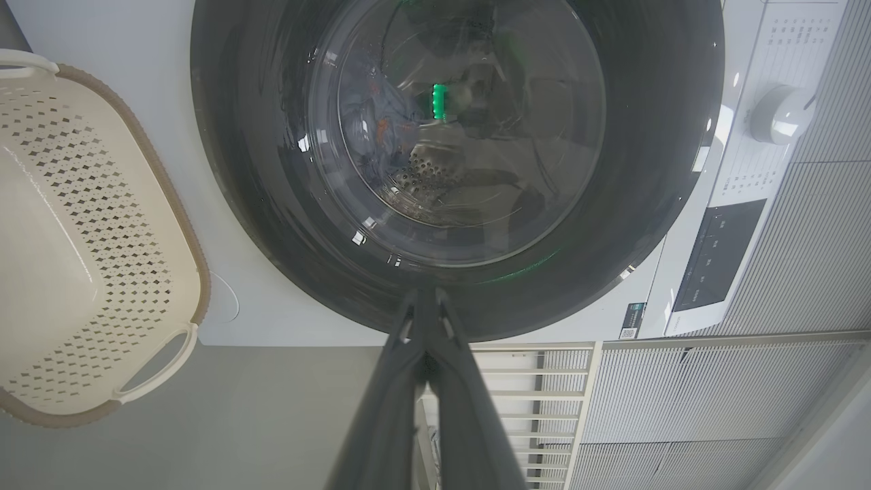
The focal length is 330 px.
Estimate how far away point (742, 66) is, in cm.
31.1
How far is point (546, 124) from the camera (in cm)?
34.0
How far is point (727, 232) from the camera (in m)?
0.41
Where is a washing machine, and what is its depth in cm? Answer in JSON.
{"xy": [515, 152], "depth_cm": 36.1}
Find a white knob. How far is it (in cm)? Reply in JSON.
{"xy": [781, 118], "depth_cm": 32.1}
